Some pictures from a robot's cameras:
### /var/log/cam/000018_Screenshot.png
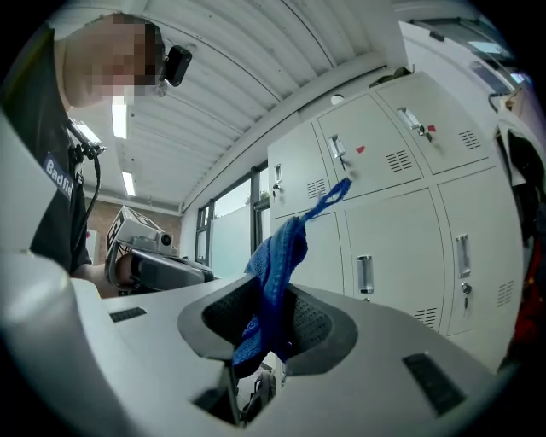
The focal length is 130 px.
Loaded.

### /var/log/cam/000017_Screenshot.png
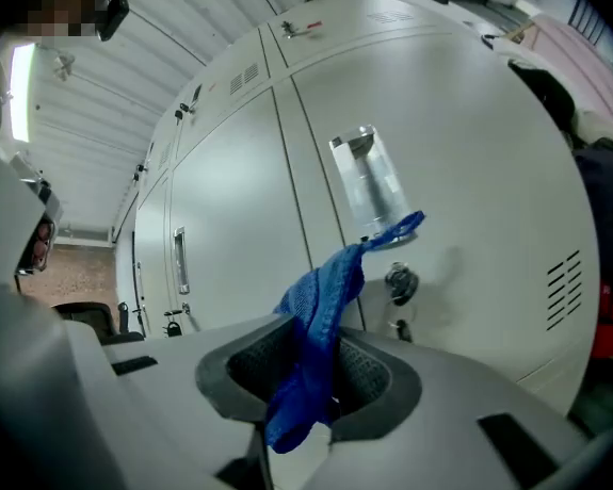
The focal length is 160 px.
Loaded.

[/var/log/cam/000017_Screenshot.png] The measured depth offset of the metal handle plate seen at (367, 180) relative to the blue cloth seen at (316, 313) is 30 millimeters.
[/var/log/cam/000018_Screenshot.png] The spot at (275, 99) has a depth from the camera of 1247 millimeters.
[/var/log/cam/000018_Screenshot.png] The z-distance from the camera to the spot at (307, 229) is 460 millimeters.
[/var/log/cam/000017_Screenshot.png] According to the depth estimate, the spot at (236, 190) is 179 millimeters from the camera.
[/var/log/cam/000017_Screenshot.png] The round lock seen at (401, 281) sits 107 millimeters from the camera.
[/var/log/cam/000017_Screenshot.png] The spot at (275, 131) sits 160 millimeters from the camera.
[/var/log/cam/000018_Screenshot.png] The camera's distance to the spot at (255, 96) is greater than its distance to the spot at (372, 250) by 877 millimeters.
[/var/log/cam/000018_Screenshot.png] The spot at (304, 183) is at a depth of 503 millimeters.
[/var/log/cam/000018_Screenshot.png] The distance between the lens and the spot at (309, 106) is 1157 millimeters.
